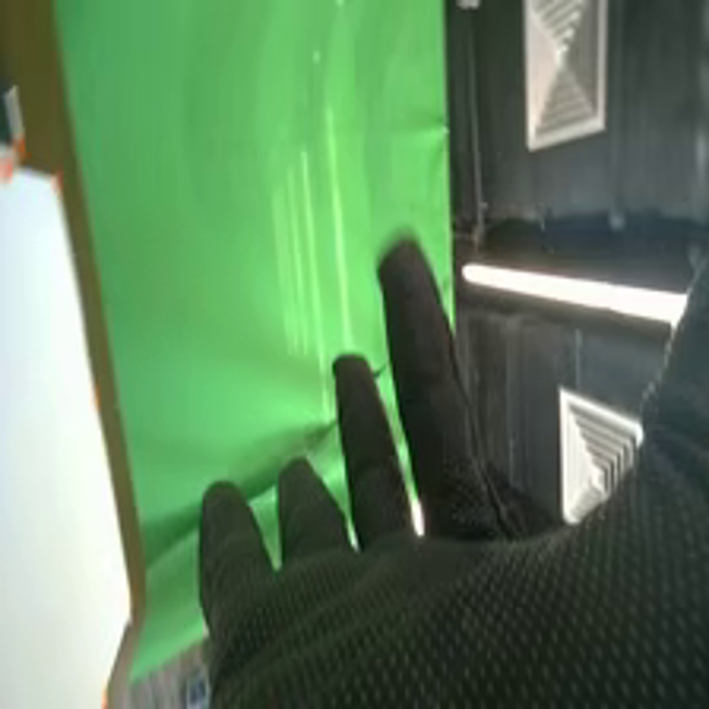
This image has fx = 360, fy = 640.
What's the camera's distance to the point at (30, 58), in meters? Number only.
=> 0.347
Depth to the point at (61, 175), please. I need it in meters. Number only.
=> 0.382
